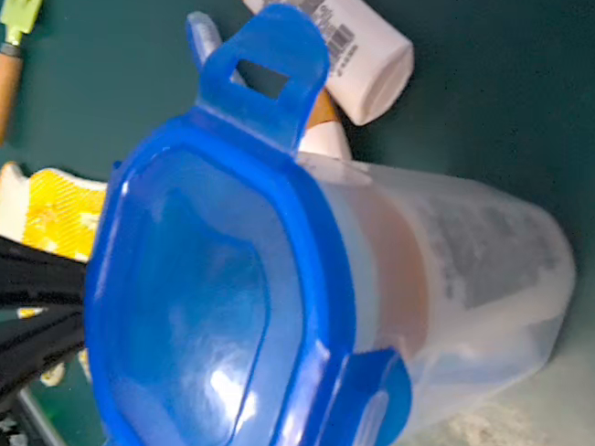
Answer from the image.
how far the surface at (x=197, y=352) from the blue lid near (x=218, y=323)
0.9 cm
Would you say the blue lid near (x=218, y=323) lies more than 6 cm from where the camera is?
Yes
what depth is the surface at (x=292, y=257) at
11.9 cm
how far away is the surface at (x=408, y=352) from the camera in this shot
13.8 cm
